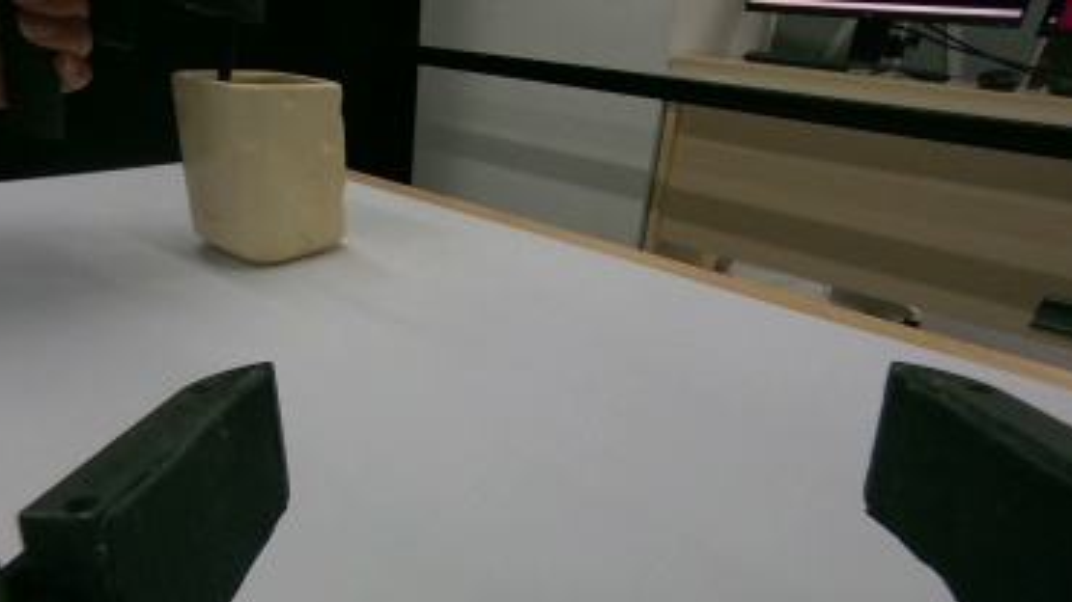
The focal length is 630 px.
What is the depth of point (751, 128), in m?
1.383
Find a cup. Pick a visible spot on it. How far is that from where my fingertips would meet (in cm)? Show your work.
Where the fingertips would meet: at (570, 383), depth ≈ 11.2 cm
Cup: at (259, 163), depth ≈ 37.3 cm
Ahead = object depth − fingertip depth = 37.3 − 11.2 = 26.1 cm
Right of the fingertips ≈ -16.4 cm
Down from the fingertips ≈ -11.5 cm
Straight-line distance = √(ahead² + right² + down²) = √(26.1² + (-16.4)² + (-11.5)²) = 32.9 cm
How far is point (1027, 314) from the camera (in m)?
1.223
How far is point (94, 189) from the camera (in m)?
0.528
